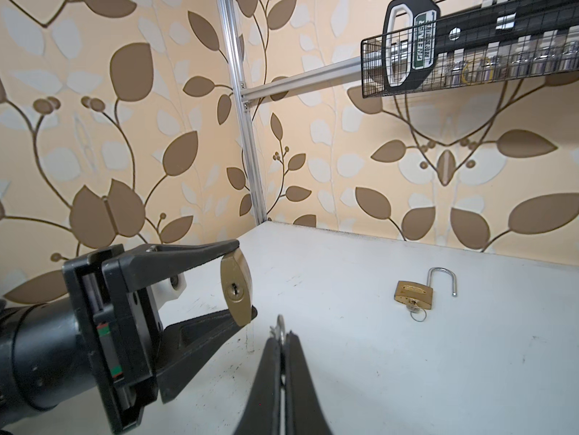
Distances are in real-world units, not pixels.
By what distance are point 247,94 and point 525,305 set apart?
0.83 metres

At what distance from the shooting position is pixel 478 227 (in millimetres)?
567

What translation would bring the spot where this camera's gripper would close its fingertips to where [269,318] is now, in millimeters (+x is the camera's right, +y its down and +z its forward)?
(-32, 123, 351)

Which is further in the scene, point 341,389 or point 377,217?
point 377,217

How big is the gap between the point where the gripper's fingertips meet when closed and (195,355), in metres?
0.10

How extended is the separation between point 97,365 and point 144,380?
30 millimetres

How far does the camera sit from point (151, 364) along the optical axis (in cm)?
14.7

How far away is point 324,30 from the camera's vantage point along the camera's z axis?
615 millimetres

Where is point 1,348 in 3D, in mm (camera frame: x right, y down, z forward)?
(-152, 64, 125)

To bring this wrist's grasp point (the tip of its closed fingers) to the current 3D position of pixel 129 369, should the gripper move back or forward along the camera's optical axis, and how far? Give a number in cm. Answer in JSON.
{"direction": "forward", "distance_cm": 4.4}

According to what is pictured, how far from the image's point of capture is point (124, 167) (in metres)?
0.58

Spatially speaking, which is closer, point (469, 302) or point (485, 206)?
point (469, 302)

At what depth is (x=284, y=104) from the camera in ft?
2.46

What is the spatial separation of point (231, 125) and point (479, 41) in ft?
2.20

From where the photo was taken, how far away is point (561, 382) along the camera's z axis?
293 mm

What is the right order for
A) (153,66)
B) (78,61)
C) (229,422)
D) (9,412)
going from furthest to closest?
(153,66)
(78,61)
(229,422)
(9,412)

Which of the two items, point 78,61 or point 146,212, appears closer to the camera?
point 78,61

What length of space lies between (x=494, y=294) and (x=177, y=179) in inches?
29.73

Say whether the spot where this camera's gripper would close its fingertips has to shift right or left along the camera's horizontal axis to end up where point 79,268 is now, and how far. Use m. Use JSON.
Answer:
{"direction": "left", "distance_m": 0.114}

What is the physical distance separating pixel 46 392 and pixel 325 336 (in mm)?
337

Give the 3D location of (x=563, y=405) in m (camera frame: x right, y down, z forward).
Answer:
(0.290, 0.187, 0.272)

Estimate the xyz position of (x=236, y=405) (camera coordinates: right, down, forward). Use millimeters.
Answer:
(-68, 223, 313)

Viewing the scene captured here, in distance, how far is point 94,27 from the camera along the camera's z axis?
501 mm

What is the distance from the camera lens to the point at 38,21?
43.5 cm

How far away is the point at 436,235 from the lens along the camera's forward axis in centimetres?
62.5

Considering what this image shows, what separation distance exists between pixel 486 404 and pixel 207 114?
828mm

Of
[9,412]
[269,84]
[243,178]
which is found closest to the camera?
[9,412]
